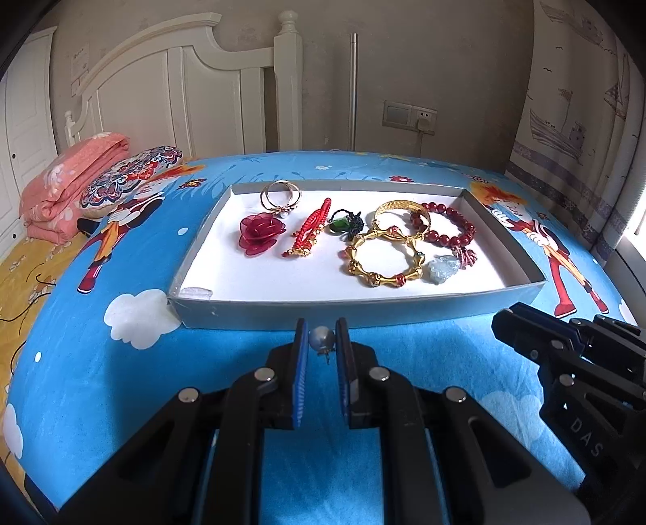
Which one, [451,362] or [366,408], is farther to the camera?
[451,362]

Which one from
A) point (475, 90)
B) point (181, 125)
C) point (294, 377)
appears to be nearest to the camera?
point (294, 377)

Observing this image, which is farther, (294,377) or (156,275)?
(156,275)

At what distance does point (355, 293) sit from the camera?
0.597ft

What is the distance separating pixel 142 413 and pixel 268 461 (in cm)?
8.4

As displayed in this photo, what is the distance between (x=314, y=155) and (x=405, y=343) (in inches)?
14.94

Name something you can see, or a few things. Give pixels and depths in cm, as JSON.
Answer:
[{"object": "grey pearl", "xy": [320, 339], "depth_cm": 11.8}]

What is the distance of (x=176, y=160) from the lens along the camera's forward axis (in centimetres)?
58.9

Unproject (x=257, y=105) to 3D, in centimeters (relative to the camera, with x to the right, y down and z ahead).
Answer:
(-21.0, -51.9, 66.7)

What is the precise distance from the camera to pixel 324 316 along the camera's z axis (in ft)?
0.481

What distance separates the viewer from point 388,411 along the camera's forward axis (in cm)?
6.1

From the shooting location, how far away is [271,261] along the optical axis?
0.206m

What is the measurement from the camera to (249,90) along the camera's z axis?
0.631m

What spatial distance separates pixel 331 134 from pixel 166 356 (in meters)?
0.793

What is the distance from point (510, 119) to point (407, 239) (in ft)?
2.629

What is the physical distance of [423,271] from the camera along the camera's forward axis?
0.199 m

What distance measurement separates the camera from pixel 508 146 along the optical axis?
610 millimetres

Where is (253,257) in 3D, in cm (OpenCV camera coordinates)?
(-5.9, -0.7, 21.0)
